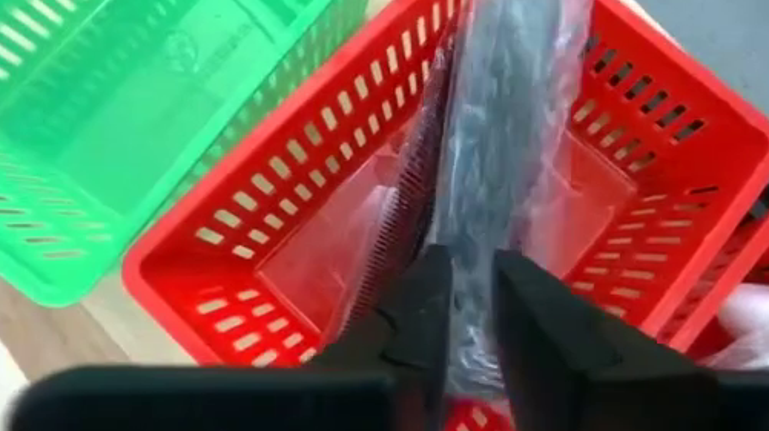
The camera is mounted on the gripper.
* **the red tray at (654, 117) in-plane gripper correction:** 6.6 centimeters right, then 1.8 centimeters up
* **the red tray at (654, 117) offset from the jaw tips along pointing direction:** 6.6 centimeters
